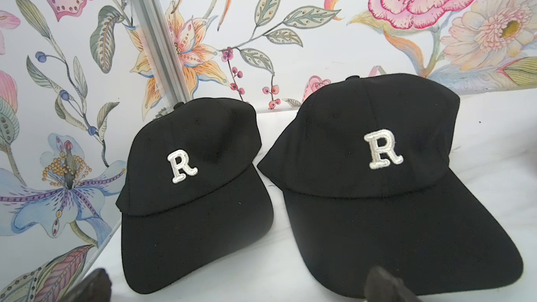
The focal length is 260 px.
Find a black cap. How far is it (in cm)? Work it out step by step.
Location: (380, 206)
Edges: (339, 82), (421, 294)
Span in pixels = √((421 - 339)² + (294 - 82)²) = 227 px
Actual span ≈ 18.9 cm
Depth = focal length · actual span / span in pixels = 260 · 18.9 / 227 = 21.6 cm
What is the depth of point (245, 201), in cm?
28.1
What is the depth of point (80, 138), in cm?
35.2
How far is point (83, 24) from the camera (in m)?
0.364
